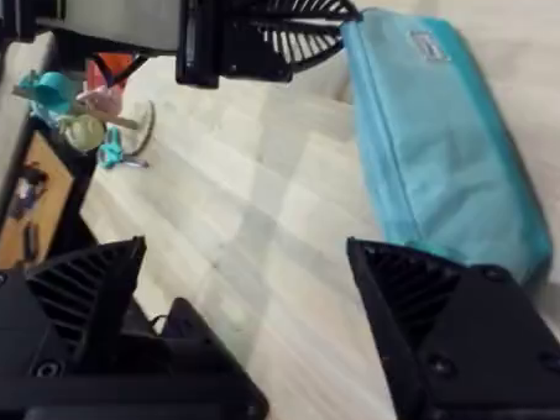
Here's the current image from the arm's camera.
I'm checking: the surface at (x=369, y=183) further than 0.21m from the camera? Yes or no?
yes

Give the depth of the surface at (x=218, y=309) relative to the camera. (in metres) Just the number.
0.523

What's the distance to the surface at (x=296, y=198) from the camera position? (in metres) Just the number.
0.469

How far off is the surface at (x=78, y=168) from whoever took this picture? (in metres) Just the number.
1.407

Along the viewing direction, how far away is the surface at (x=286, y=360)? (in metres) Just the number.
0.434

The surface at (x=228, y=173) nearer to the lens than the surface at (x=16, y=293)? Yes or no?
no

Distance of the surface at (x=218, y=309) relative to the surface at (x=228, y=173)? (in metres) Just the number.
0.167

